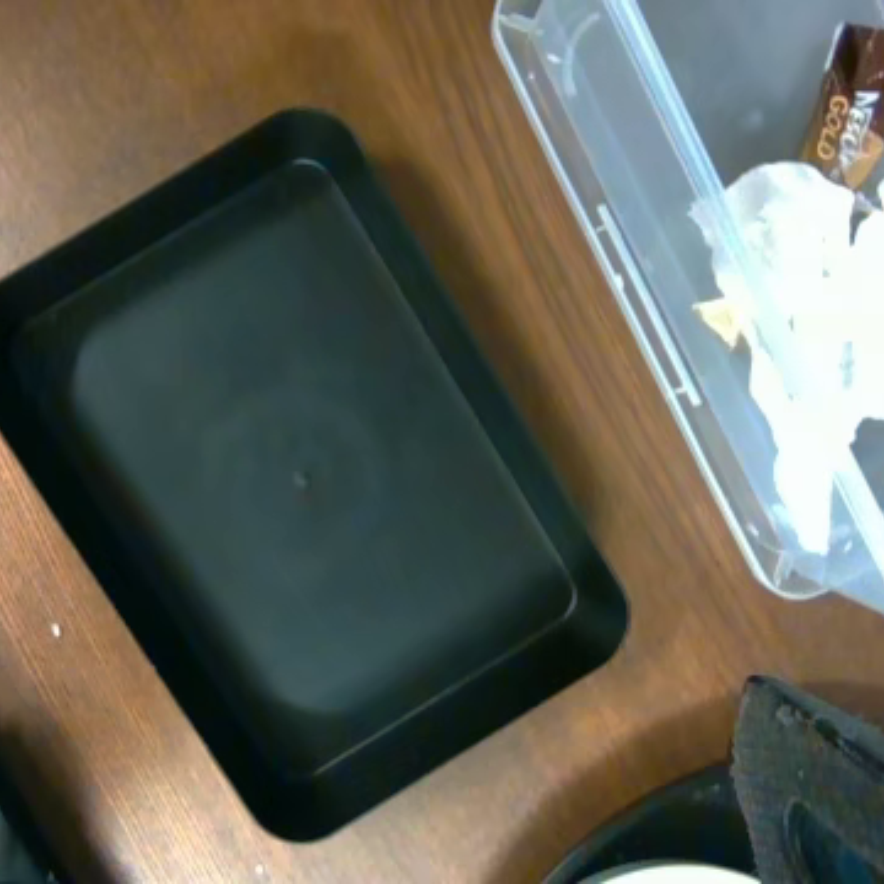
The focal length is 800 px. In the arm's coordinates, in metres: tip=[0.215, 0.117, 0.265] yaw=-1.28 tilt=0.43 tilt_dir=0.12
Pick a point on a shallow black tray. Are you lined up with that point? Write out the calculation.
Shallow black tray: pixel (234, 381)
Where the gripper would land: (305, 497)
Offset right in the image ~ -0.032 m
Offset up in the image ~ 0.052 m
Image right, in the arm's axes = (cos(yaw), sin(yaw)) = (cos(-1.28), sin(-1.28)) = (0.287, -0.958)
Image up, in the arm's axes = (-sin(yaw), cos(yaw)) = (0.958, 0.287)
Move = offset right * image right + offset up * image up = -0.032 * (0.287, -0.958) + 0.052 * (0.958, 0.287) = (0.041, 0.046) m
New position = tip + move = (0.215, 0.117) + (0.041, 0.046) = (0.256, 0.163) m
Distance to move = sqrt(0.041**2 + 0.046**2) = 0.062 m
Lined up (within 0.02 m)? 0.062 >= 0.02, so no
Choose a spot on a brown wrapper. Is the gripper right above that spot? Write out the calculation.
Brown wrapper: pixel (872, 60)
Where the gripper would land: (305, 497)
Offset right in the image ~ 0.253 m
Offset up in the image ~ 0.199 m
Image right, in the arm's axes = (cos(yaw), sin(yaw)) = (cos(-1.28), sin(-1.28)) = (0.287, -0.958)
Image up, in the arm's axes = (-sin(yaw), cos(yaw)) = (0.958, 0.287)
Move = offset right * image right + offset up * image up = 0.253 * (0.287, -0.958) + 0.199 * (0.958, 0.287) = (0.263, -0.185) m
New position = tip + move = (0.215, 0.117) + (0.263, -0.185) = (0.478, -0.068) m
Distance to move = sqrt(0.263**2 + (-0.185)**2) = 0.322 m
Lined up (within 0.02 m)? 0.322 >= 0.02, so no
